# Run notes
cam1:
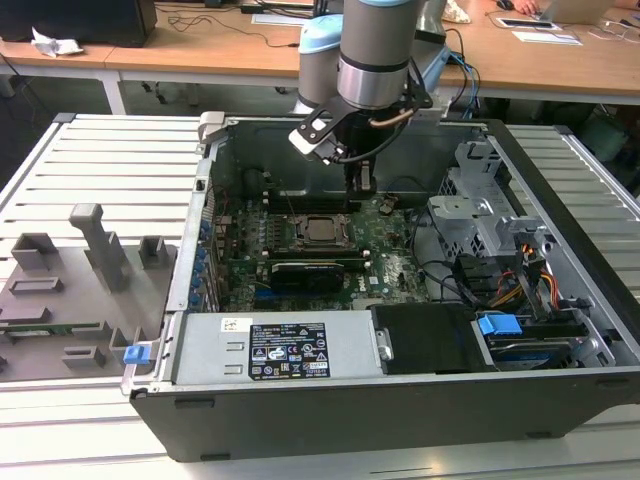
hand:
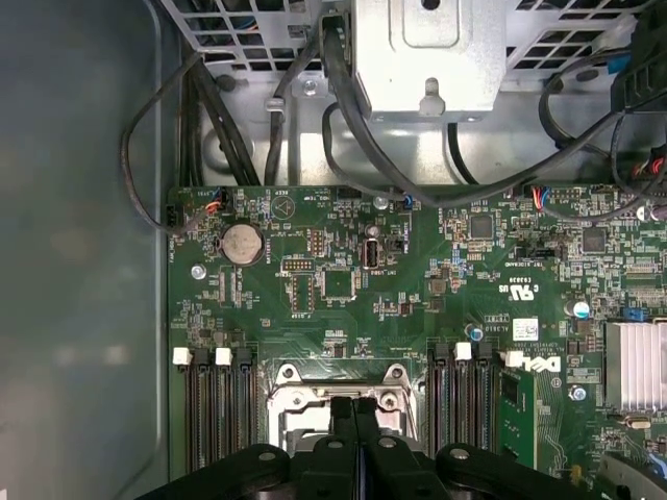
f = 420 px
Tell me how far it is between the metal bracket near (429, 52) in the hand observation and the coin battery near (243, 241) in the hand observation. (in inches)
about 4.8 in
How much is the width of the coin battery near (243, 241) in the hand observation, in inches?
about 0.9 in
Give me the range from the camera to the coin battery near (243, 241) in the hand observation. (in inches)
about 8.2 in
